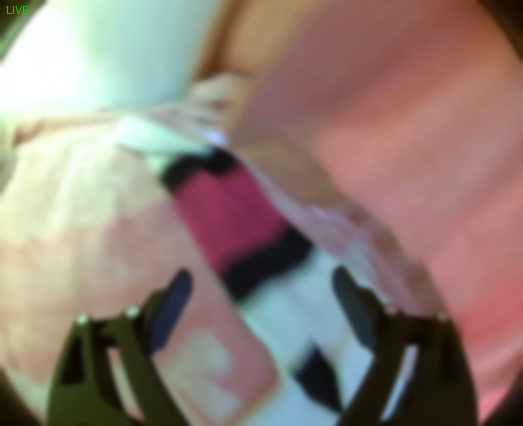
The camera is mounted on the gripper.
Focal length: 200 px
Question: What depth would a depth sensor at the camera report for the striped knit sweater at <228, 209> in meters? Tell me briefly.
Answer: Looks like 0.230 metres.

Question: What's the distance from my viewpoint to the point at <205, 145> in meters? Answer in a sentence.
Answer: The depth is 0.268 metres.

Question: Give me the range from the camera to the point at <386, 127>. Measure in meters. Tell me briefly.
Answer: About 0.197 metres.

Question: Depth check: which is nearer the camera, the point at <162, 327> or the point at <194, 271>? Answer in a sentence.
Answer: The point at <162, 327> is in front.

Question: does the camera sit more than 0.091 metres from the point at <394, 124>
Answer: yes

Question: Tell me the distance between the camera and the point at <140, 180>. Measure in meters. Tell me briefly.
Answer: 0.205 metres.

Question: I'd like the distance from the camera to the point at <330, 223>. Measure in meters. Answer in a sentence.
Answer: The point at <330, 223> sits about 0.292 metres away.

